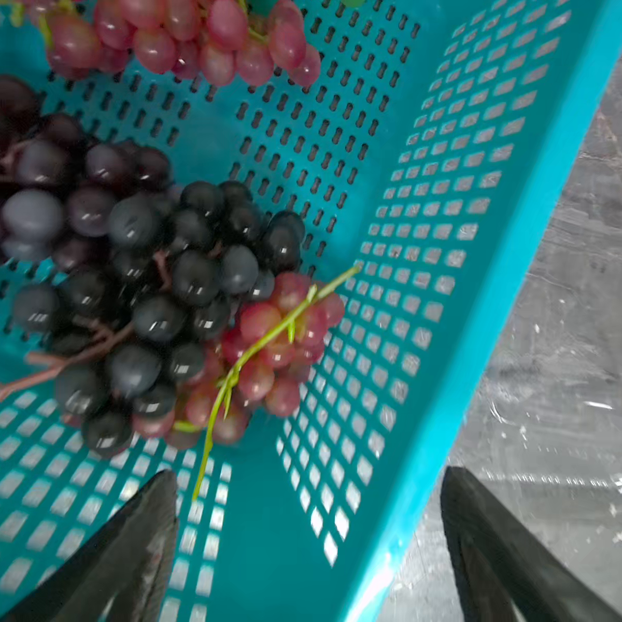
### Sighting down the gripper, is the teal basket at <435, 301> within 4 cm of that line?
No.

### How much should the hand move up or down, in its own frame, to line up with the grapes at <160, 323> (centimetres)? Reply in plain English.
To line the gripper up with the grapes at <160, 323> in its own frame, it must move 2.2 cm up.

### In the approach direction, what's the distance between the fingertips and the grapes at <160, 323> (centimetres)? Reply in plain English.
In the pointing direction, the distance still to close between the jaws and the grapes at <160, 323> is 4.8 cm.

### lateral offset of the grapes at <160, 323> from the gripper fingers (centimetres)? Reply in plain English.
Taken left-right from the claw, the grapes at <160, 323> is located 5.5 cm to the left.

